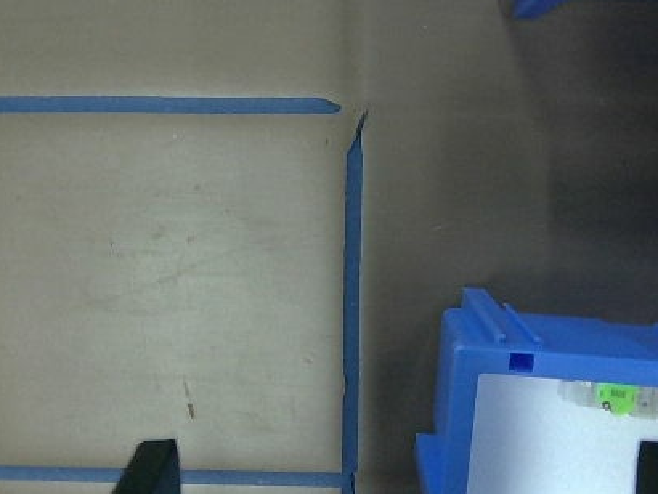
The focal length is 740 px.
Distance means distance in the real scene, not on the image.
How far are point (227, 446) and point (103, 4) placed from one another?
0.935ft

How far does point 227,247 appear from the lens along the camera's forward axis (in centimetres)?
46.0

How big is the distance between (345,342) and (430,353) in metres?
0.053

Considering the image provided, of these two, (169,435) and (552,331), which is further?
(169,435)

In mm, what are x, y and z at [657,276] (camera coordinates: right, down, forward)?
(199, 18, 450)

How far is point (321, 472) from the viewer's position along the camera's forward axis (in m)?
0.479

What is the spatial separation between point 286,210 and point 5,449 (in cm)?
24.2

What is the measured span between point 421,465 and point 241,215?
0.183 metres

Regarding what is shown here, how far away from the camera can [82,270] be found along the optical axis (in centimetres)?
46.6

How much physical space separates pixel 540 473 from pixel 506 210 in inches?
6.36

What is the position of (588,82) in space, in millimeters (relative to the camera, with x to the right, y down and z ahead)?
(153, -97, 435)

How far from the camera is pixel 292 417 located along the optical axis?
0.475 meters

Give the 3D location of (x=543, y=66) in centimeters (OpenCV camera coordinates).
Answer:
(12.7, -10.7, 43.5)

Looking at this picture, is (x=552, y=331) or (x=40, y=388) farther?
(x=40, y=388)

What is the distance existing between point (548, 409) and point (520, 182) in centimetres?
13.8

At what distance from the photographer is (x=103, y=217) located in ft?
1.511

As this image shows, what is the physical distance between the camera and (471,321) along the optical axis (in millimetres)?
399

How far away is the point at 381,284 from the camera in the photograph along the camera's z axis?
45.9 cm

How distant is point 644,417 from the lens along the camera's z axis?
409 mm

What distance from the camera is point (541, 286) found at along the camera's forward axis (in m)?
0.454
